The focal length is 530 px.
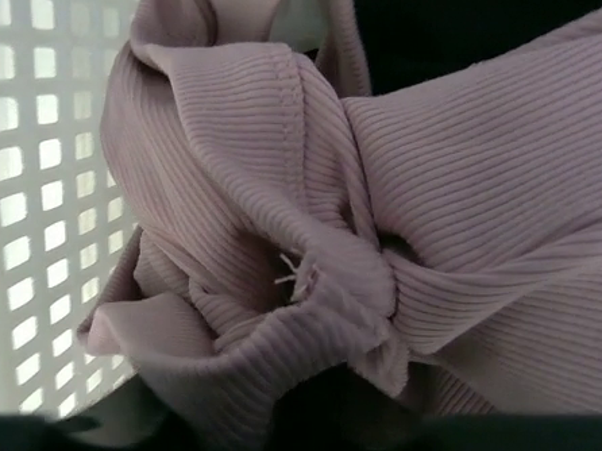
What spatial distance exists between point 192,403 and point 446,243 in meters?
0.050

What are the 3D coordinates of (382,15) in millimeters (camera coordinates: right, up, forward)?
(21, 54, 140)

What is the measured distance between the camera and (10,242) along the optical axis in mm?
112

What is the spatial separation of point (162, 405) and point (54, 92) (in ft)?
0.258

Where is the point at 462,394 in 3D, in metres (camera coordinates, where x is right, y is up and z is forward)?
(0.034, -0.036, 0.114)

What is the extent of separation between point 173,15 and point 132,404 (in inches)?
3.32

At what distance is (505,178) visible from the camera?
0.091m

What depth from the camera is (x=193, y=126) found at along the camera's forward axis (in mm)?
94

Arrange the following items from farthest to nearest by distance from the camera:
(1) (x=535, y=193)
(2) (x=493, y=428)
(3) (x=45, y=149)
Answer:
(3) (x=45, y=149) > (1) (x=535, y=193) > (2) (x=493, y=428)

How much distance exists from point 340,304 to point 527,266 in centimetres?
3.1

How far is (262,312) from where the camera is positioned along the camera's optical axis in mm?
104

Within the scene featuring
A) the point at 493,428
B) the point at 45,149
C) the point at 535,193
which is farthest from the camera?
the point at 45,149

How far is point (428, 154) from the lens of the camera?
0.095 meters

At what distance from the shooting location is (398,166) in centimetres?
9.6

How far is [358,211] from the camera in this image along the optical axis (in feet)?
0.326

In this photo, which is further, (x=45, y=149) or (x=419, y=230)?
(x=45, y=149)

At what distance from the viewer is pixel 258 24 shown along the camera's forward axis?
0.120m

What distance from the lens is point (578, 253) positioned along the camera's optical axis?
88mm

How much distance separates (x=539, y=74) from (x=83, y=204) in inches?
4.32

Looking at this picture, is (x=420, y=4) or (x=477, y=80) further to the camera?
(x=420, y=4)

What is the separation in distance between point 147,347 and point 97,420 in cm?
2.0

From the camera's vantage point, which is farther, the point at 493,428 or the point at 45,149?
the point at 45,149

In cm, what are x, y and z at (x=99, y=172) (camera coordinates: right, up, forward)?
(-5.6, 1.5, 14.4)
